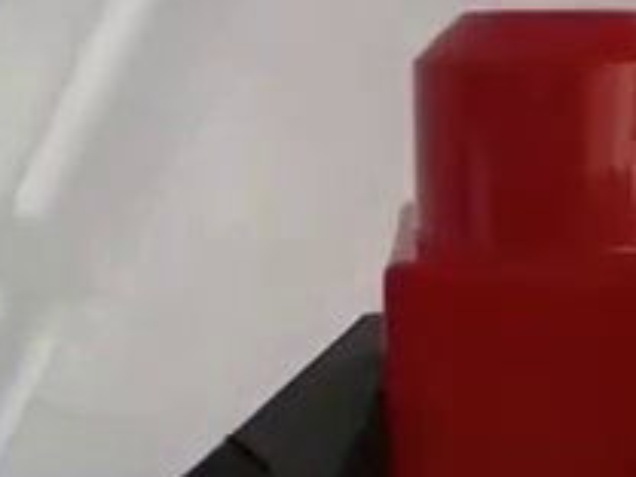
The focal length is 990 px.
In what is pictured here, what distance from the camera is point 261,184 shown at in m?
0.267

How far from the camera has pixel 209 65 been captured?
0.812ft

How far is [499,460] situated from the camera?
0.268 feet

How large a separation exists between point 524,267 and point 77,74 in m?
0.176

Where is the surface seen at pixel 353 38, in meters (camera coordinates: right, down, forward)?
(0.010, -0.053, 0.259)

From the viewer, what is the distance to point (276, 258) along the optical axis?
0.915 feet

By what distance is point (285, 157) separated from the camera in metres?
0.267

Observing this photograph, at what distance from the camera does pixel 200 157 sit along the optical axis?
25.7cm

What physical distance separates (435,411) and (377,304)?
0.217 m

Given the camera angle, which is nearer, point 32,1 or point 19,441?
point 32,1

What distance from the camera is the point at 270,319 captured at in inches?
11.27

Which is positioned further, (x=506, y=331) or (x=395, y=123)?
(x=395, y=123)

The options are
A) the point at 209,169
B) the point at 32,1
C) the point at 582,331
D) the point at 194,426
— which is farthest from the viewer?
the point at 194,426

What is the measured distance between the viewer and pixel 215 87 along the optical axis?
251 mm

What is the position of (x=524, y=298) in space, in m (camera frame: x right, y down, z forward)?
(0.017, 0.005, 0.080)

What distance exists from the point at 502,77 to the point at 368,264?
212mm

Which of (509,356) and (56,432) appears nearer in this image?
(509,356)

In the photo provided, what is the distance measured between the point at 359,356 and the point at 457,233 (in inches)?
0.60

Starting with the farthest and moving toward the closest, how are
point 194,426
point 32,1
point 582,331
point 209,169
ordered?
point 194,426 → point 209,169 → point 32,1 → point 582,331

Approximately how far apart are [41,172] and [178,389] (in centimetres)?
7.5

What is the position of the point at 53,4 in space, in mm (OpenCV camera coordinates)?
(-58, -52, 227)

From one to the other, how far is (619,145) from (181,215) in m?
0.191

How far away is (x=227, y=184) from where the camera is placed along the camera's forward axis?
0.263 m
